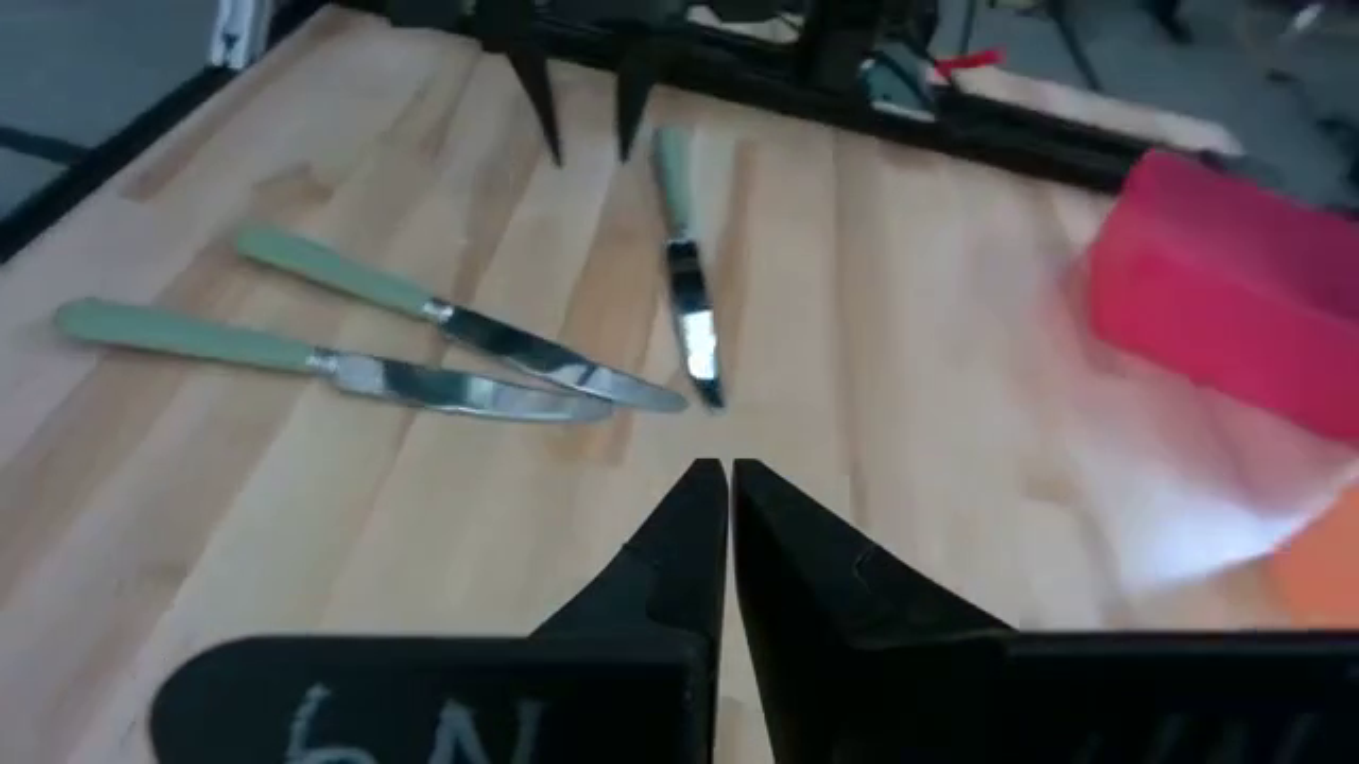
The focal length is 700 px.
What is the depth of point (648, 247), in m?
0.381
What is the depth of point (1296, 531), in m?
0.303
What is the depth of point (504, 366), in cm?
30.8
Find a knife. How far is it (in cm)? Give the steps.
Position in the image: (153, 330)
Endpoints: (59, 312), (594, 419)
Size in pixels = √((594 - 59)² + (419 - 312)²) = 546 px
Physical size ≈ 22.0 cm
Distance from the camera = focal length · physical size / size in pixels = 700 · 22.0 / 546 = 28.2 cm
